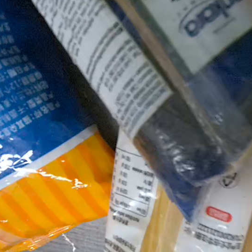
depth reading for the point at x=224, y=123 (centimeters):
11.5
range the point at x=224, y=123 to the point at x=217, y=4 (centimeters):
4.2
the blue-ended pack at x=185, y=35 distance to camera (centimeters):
12.2
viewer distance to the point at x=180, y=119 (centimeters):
12.2
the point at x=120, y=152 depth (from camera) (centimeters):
17.6
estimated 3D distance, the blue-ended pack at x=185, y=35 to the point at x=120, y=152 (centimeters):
7.6
